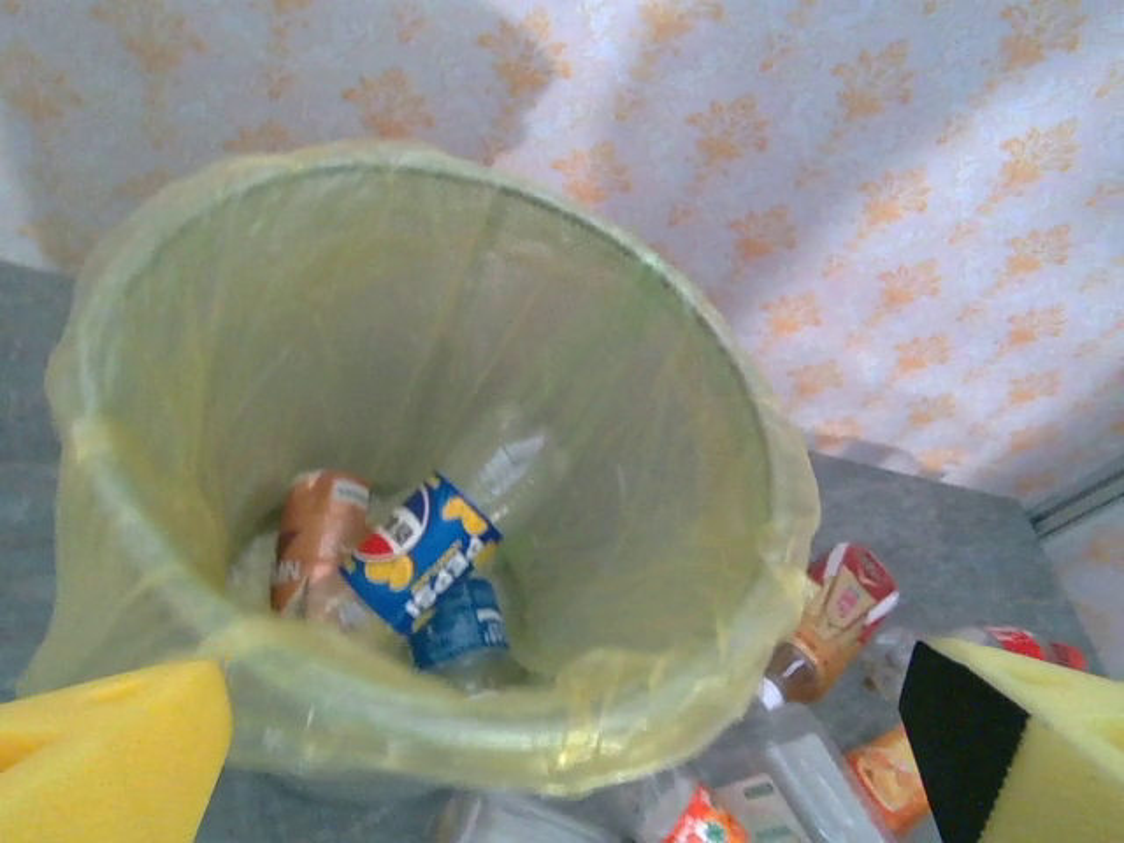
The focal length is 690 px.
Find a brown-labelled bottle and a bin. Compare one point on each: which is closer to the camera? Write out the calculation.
Brown-labelled bottle: at (317, 536), depth ≈ 42.5 cm
Bin: at (701, 527), depth ≈ 31.6 cm
Compare the depths: 31.6 < 42.5
Closer: bin
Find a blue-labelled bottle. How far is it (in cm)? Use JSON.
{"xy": [418, 554], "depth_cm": 36.8}
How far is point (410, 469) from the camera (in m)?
0.496
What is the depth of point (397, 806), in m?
0.410
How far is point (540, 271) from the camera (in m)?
0.367
